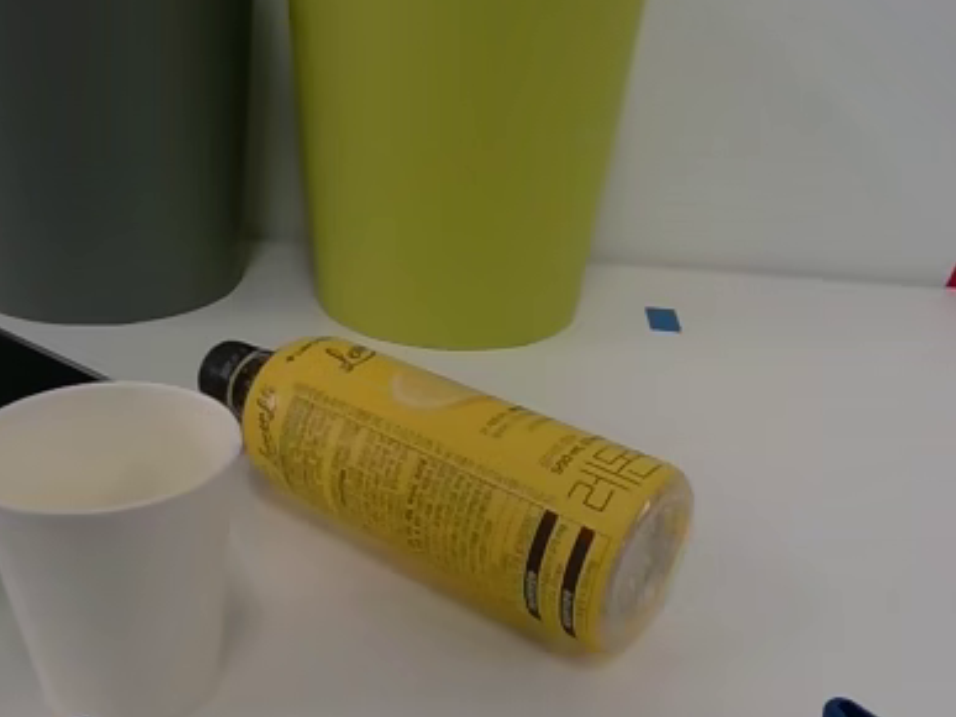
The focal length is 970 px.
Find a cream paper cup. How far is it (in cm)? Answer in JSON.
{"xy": [107, 542], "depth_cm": 23.1}
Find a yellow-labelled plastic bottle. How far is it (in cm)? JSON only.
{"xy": [455, 490], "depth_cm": 31.4}
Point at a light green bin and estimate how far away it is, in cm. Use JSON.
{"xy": [463, 100], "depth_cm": 45.7}
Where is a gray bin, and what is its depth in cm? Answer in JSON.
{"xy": [72, 72], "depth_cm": 45.8}
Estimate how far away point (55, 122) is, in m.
0.470
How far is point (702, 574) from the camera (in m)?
0.364
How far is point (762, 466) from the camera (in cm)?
44.1
